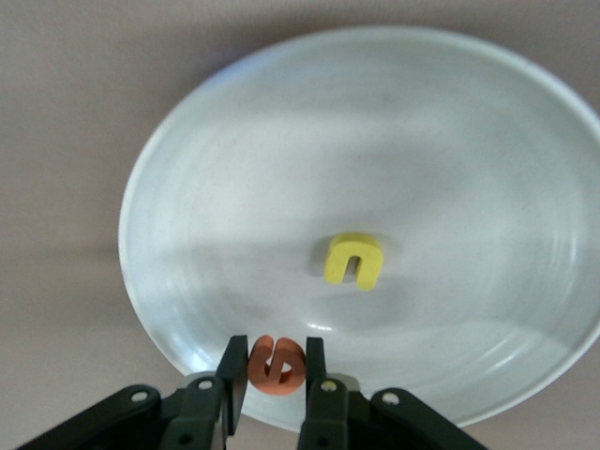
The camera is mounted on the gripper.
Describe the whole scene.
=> A large, round, whitish dish rests on a plain beige surface, with a small yellow piece inside it. At the bottom of the view, a black two-fingered gripper holds a small orange-brown piece near the dish's rim.
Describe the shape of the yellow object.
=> It is a curved arch, like a lowercase letter n or an upside-down U.
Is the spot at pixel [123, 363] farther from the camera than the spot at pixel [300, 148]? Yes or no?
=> yes
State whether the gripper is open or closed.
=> Partly closed, holding an object
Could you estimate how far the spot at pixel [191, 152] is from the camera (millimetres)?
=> approximately 133 mm
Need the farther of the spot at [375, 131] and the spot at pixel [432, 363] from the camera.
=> the spot at pixel [432, 363]
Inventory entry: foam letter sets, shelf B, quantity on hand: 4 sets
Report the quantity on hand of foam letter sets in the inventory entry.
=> 4 sets
